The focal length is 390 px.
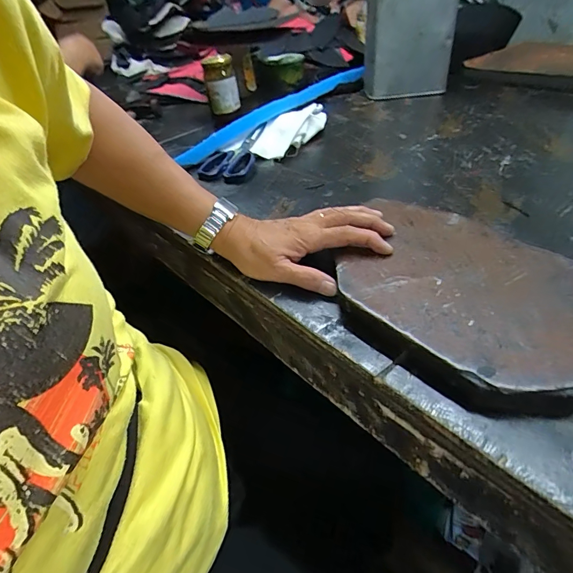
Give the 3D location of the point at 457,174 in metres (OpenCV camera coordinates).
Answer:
(0.224, -0.147, 0.514)

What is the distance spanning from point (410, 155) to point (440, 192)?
11.8cm

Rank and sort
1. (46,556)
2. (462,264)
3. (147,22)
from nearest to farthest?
(46,556) < (462,264) < (147,22)

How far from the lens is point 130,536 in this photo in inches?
9.51

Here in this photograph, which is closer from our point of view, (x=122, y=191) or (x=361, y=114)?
(x=122, y=191)

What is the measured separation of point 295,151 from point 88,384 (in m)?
0.554

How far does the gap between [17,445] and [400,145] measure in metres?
0.610

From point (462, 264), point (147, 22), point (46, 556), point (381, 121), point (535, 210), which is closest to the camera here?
point (46, 556)

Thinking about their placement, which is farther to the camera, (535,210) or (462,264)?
(535,210)

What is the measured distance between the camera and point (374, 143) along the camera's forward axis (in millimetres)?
630

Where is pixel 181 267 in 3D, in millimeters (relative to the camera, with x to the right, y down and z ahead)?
(-142, -25, 527)

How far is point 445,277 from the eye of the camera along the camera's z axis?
0.340m

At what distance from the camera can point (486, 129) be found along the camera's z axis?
608 millimetres

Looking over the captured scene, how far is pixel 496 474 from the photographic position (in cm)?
24.1

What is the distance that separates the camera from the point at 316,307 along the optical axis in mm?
361

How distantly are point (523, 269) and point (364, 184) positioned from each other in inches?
9.73

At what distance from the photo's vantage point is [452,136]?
0.618m

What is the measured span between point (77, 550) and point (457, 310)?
11.31 inches

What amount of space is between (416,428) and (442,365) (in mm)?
50

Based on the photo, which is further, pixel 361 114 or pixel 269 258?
pixel 361 114

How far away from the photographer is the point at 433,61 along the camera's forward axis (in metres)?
0.738

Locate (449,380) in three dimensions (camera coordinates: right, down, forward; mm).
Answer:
(115, 66, 275)

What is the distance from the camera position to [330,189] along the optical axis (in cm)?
52.2
